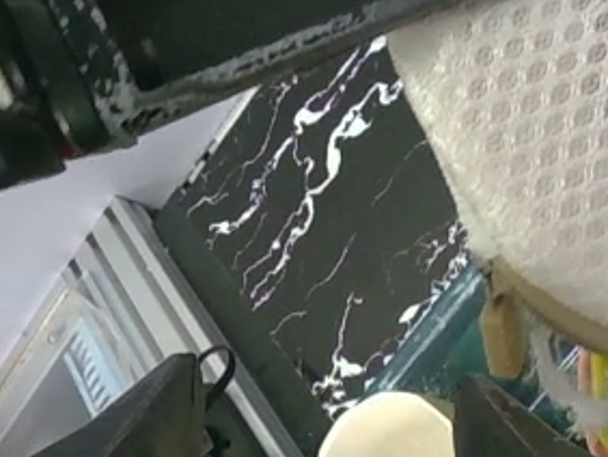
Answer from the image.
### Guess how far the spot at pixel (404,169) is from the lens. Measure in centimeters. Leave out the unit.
53.4

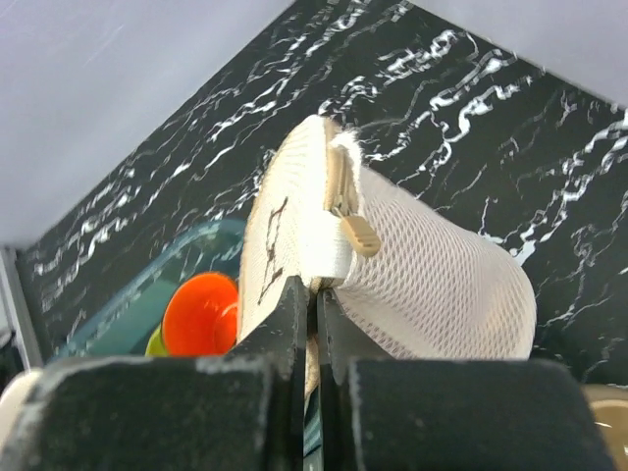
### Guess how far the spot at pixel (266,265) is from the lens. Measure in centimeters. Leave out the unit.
20.4

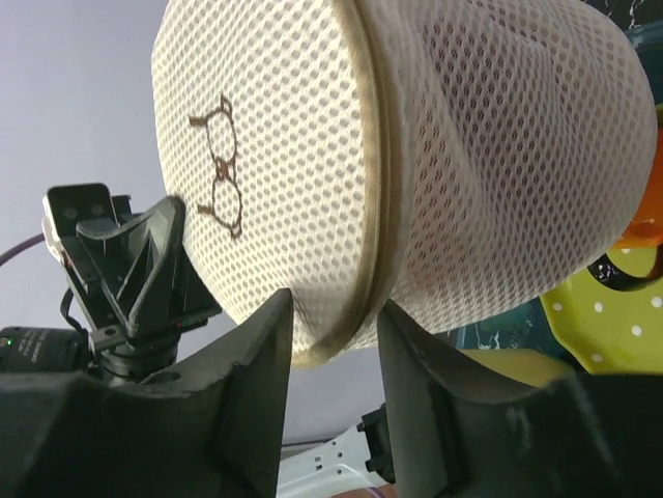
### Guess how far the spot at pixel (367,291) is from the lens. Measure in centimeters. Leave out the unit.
11.9

